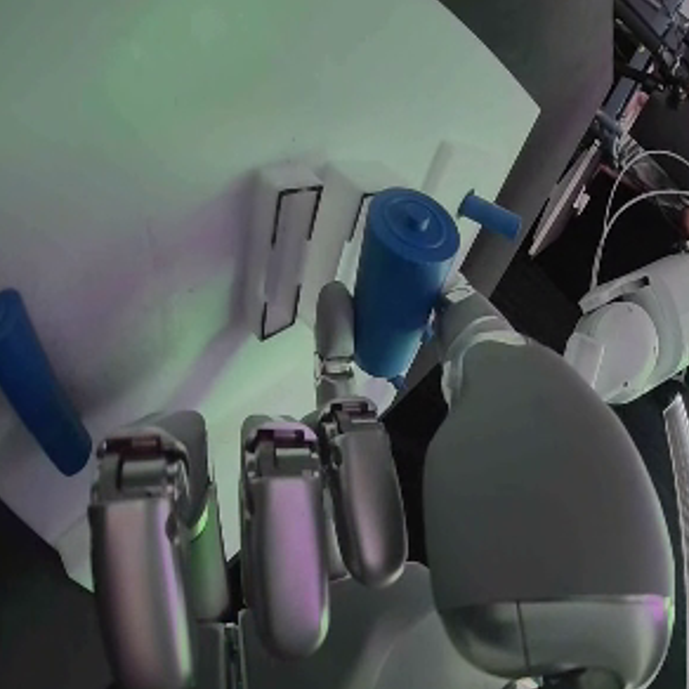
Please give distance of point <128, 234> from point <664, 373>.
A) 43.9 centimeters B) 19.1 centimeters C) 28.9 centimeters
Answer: A
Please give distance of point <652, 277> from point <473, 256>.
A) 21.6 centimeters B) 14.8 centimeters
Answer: A
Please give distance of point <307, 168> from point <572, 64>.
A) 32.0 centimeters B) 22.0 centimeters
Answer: A
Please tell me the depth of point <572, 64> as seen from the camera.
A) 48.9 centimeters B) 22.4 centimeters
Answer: B
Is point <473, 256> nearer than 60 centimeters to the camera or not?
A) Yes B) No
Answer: A
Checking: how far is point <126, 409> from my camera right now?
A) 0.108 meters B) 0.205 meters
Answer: A
